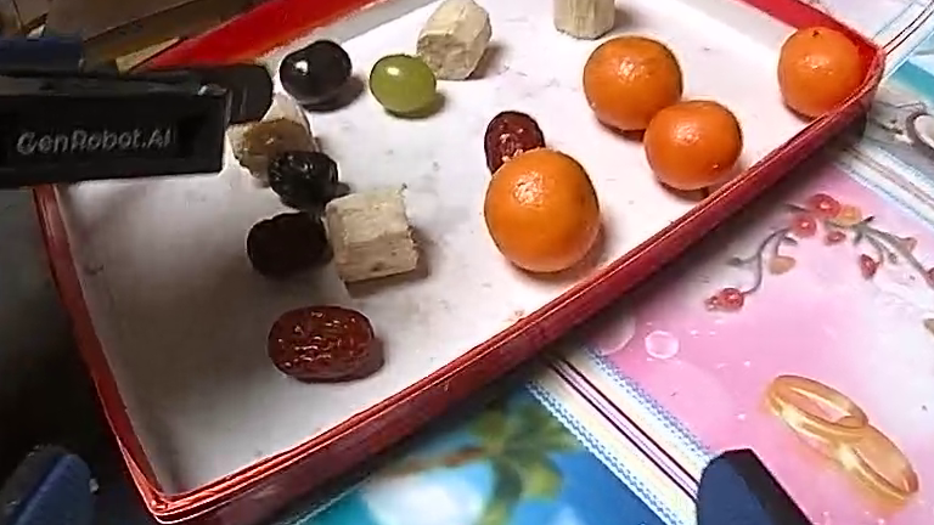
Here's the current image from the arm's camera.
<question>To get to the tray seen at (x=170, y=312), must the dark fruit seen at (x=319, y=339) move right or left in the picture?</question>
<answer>left</answer>
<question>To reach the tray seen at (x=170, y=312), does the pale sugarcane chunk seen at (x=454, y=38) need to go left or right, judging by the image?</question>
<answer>left</answer>
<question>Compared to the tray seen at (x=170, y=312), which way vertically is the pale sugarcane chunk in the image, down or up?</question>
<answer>up</answer>
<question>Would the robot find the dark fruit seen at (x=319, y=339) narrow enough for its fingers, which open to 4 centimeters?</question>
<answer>yes</answer>
